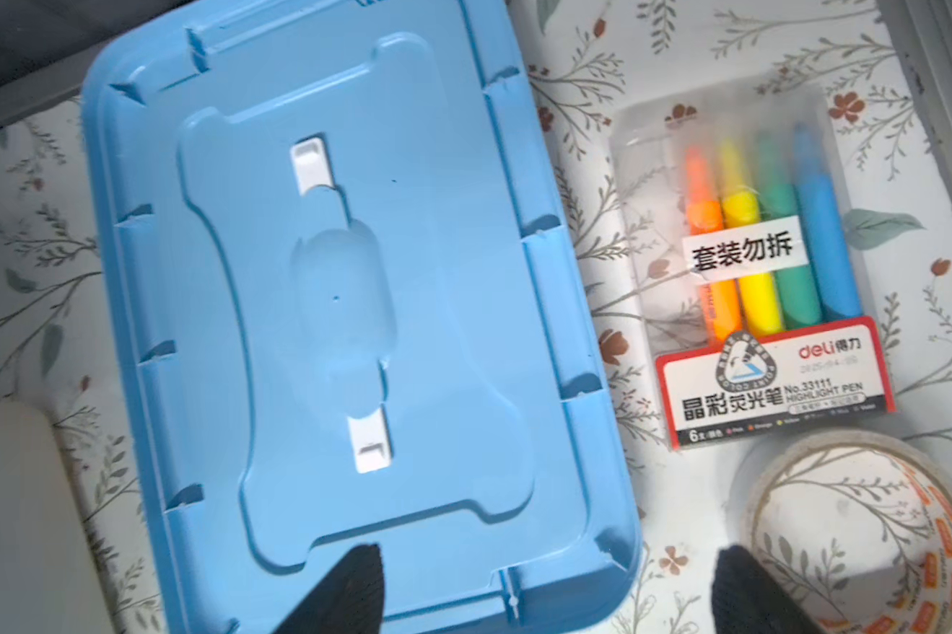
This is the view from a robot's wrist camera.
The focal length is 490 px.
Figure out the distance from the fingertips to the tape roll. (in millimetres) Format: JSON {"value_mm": 192}
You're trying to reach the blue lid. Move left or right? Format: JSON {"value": "left"}
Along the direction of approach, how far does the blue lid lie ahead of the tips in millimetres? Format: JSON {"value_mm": 165}
